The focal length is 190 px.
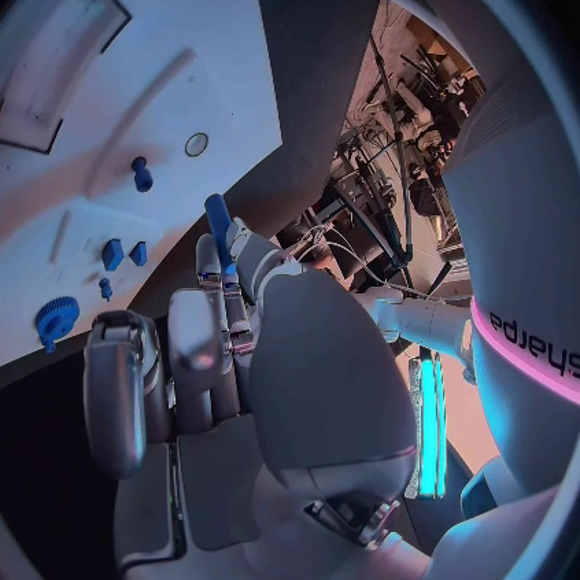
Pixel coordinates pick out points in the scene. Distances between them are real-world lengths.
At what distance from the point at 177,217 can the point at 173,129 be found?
11.3 cm

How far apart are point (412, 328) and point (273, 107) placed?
0.429 m

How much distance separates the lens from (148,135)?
90mm

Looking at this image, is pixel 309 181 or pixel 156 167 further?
pixel 309 181

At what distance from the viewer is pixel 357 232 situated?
150.6 centimetres

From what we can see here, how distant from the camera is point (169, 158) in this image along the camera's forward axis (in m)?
0.121

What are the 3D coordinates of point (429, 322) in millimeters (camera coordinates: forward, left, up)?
(339, -306, -52)

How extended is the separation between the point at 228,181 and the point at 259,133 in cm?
6.8

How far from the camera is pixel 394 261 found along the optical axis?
658mm

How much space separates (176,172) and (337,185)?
0.596 meters

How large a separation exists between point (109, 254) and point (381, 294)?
1.689 feet

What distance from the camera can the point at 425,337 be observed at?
0.348 meters

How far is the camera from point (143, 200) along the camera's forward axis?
13.2 cm

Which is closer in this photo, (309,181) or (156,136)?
(156,136)

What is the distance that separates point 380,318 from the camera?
0.434 m

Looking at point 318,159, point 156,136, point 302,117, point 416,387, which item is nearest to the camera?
point 156,136

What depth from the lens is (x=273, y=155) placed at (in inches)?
9.79

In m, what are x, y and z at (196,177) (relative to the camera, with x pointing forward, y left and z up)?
(0.169, 0.097, 0.098)

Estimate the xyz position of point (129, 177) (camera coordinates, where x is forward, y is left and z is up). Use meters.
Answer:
(0.101, 0.123, 0.074)

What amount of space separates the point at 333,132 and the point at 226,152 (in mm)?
219

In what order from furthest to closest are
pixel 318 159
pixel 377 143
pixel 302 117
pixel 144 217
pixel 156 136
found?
pixel 377 143 > pixel 318 159 > pixel 302 117 > pixel 144 217 > pixel 156 136

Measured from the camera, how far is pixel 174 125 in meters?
0.101

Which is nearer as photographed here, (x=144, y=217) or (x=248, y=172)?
(x=144, y=217)
